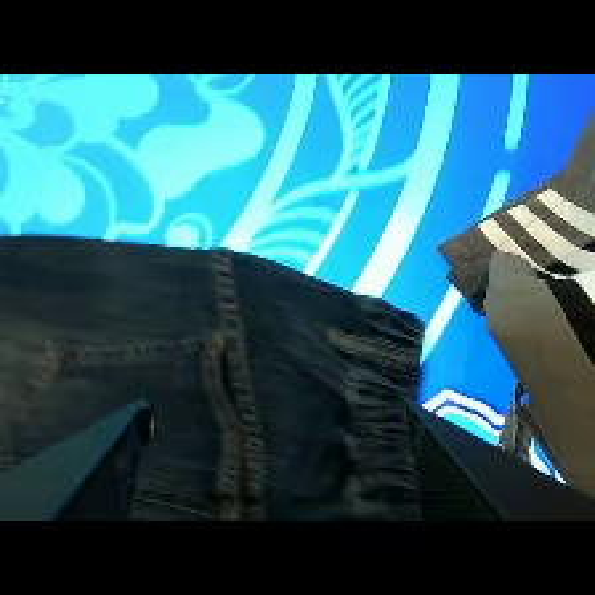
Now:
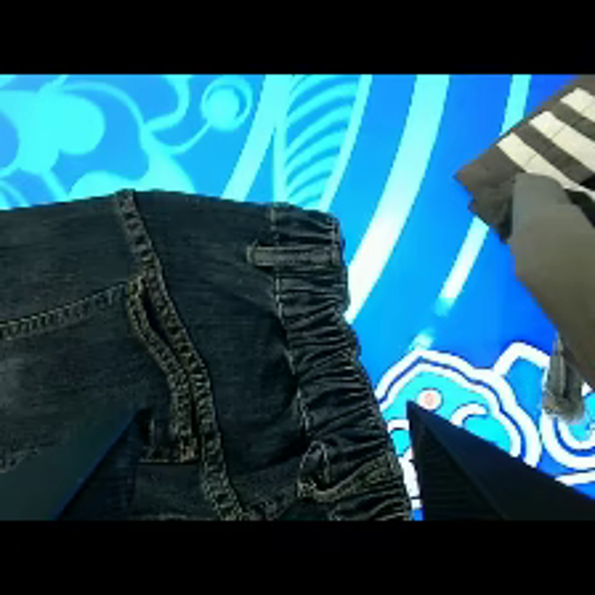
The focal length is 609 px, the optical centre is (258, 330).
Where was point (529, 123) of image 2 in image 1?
[507, 212]
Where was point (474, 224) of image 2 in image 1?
[449, 292]
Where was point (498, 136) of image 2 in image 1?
[479, 219]
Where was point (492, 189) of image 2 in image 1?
[468, 264]
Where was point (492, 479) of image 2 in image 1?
on the gripper
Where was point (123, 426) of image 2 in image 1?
on the gripper
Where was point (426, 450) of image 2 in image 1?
on the gripper
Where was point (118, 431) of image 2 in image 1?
on the gripper
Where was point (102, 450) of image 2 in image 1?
on the gripper
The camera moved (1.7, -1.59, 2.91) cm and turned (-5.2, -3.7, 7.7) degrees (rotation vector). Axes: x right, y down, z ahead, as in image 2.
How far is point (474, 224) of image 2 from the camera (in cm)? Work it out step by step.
Match in image 1: (449, 292)
Lens distortion: small
Without the rotation = (449, 292) rotated by (5.2, 3.7, -7.7) degrees = (485, 206)
Parallax in y = 206 - 224 = -18 px
Pixels from centre = 206 - 330 = -124 px
Depth = (focal length * move down - pixels from centre * move ahead) / parallax = (609 * (-1.59) - (-124) * 2.91) / (-18) = (-968.31 - (-360.84)) / (-18) = -607.47 / (-18) = 33.7 cm
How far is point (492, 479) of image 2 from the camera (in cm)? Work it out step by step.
Match in image 1: it moves with the camera, so can't triangulate
Estimated depth ~ 11.9 cm
